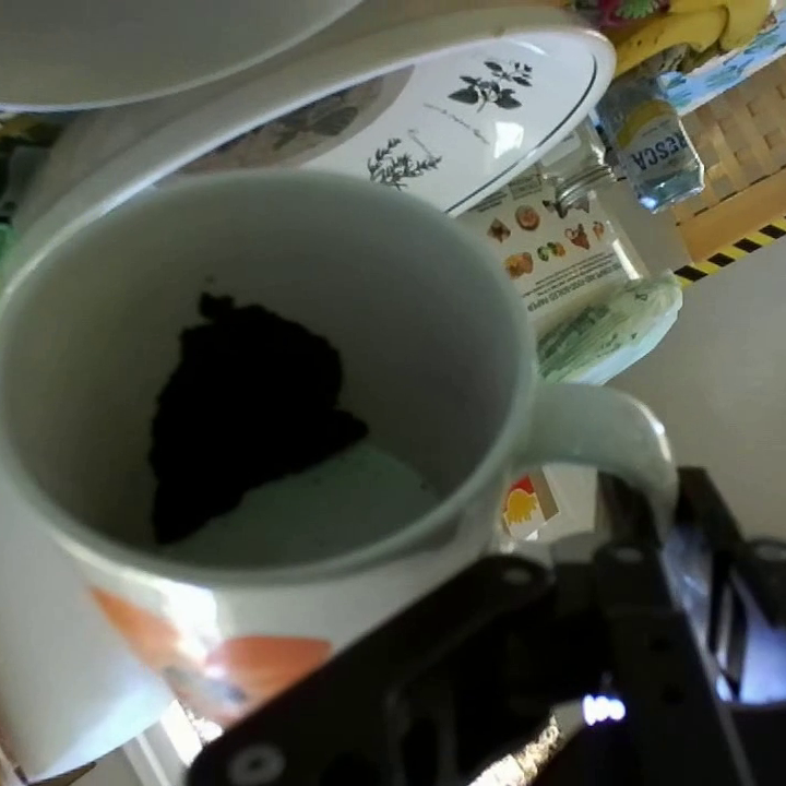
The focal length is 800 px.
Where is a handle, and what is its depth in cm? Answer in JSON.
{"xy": [594, 427], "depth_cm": 15.1}
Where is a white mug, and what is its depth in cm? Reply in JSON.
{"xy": [322, 247], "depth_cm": 17.1}
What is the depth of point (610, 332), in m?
0.553
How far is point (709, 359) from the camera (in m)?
2.125
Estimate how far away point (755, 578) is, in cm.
10.9
